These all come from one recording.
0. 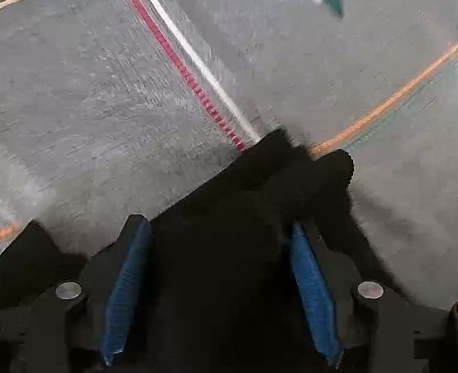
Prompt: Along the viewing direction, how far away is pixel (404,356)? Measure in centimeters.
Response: About 5.9 centimetres.

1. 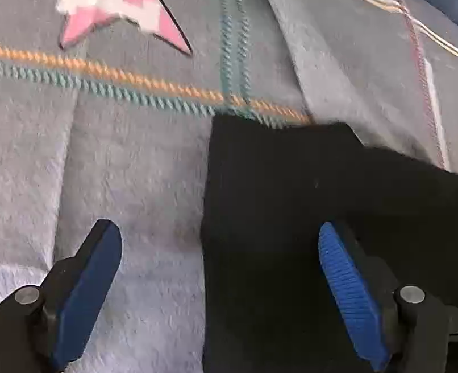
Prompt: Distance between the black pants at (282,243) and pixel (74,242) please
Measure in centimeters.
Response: 8.8 centimetres

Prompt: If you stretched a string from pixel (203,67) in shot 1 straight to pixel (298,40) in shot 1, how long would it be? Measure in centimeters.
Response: roughly 6.3 centimetres

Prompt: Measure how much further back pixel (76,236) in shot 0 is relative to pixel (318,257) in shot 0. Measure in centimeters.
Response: Just about 6.8 centimetres.

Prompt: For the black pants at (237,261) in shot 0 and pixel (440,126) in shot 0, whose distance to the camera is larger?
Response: Pixel (440,126) in shot 0 is the farther one.

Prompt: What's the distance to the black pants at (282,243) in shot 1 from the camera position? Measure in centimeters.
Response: The camera is 15.0 centimetres from the black pants at (282,243) in shot 1.

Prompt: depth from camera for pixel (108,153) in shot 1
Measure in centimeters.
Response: It's roughly 14.6 centimetres from the lens.

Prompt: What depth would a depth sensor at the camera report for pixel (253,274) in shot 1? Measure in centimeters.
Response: Its depth is about 14.8 centimetres.

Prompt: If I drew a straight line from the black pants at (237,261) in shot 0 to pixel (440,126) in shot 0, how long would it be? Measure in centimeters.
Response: It's about 22.6 centimetres.

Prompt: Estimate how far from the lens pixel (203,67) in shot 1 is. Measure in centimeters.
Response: Estimated at 17.1 centimetres.

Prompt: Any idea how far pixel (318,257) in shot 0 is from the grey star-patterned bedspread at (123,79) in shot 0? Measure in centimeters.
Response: It comes to 15.2 centimetres.

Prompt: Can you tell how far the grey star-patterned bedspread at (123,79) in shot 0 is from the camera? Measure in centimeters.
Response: Depth: 19.0 centimetres.

